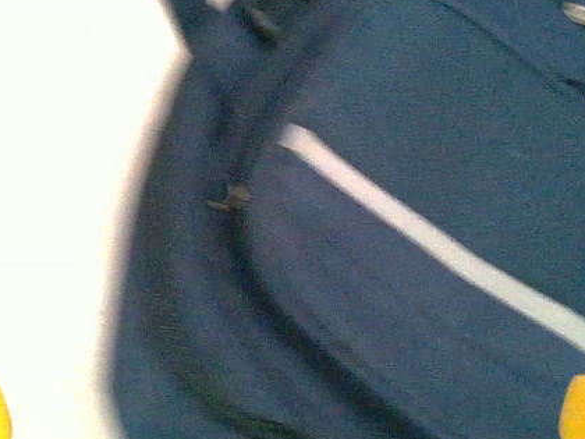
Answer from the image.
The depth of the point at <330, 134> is 206 mm.
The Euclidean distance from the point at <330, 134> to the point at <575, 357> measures 122 mm.
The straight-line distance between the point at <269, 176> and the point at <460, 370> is 95 mm.
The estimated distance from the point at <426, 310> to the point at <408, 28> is 116 mm.
